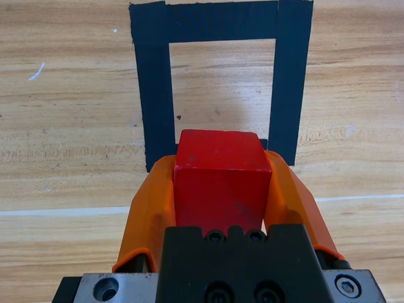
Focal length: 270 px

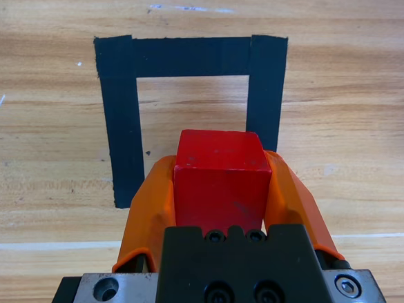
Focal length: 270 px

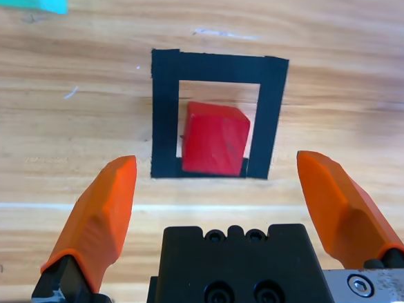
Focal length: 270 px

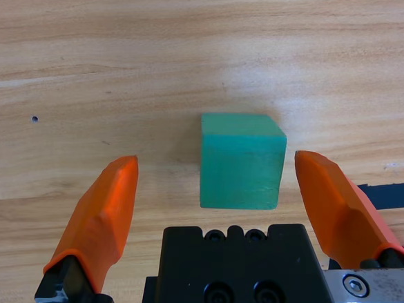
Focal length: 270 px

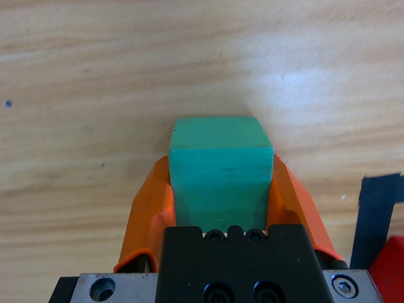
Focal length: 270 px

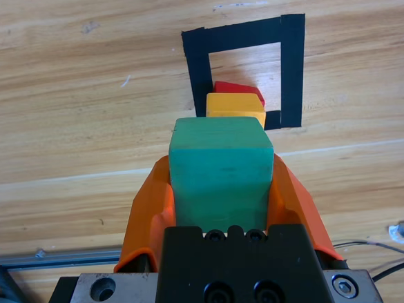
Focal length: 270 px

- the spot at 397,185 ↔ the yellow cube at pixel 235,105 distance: 23.4 centimeters.
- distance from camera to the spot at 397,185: 30.1 centimeters.
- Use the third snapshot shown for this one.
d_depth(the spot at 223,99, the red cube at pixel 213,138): 3.4 centimeters.
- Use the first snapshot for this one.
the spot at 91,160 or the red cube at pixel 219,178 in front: The red cube at pixel 219,178.
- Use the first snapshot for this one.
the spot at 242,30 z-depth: 15.5 centimeters.
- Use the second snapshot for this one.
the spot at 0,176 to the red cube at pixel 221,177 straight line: 14.3 centimeters.
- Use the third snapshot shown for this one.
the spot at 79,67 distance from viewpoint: 19.2 centimeters.
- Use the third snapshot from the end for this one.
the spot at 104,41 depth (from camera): 14.7 centimeters.
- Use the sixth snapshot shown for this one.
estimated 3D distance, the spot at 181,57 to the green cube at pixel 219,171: 15.8 centimeters.
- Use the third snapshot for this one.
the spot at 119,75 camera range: 19.7 centimeters.
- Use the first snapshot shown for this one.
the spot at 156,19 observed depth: 15.0 centimeters.
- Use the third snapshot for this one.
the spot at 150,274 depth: 27.0 centimeters.
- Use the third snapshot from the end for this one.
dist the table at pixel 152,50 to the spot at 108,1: 3.3 centimeters.
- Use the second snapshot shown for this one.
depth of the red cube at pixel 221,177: 11.6 centimeters.
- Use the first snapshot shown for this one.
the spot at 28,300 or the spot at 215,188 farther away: The spot at 28,300.
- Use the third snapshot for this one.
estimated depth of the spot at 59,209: 23.3 centimeters.
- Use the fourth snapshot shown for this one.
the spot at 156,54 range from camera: 14.9 centimeters.
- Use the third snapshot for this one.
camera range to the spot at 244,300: 6.1 centimeters.
